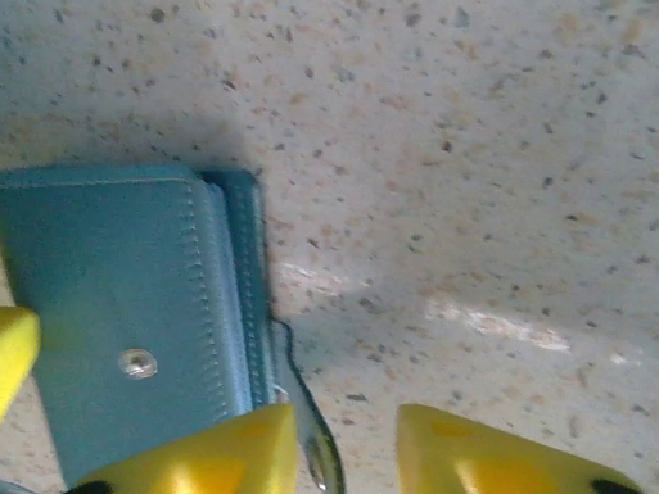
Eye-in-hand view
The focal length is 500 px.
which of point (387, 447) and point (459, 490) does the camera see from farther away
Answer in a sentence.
I think point (387, 447).
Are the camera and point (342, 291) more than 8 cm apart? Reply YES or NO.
YES
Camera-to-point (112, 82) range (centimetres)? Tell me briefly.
Looks like 13 cm.
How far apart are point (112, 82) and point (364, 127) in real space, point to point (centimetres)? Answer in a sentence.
I'd say 7 cm.
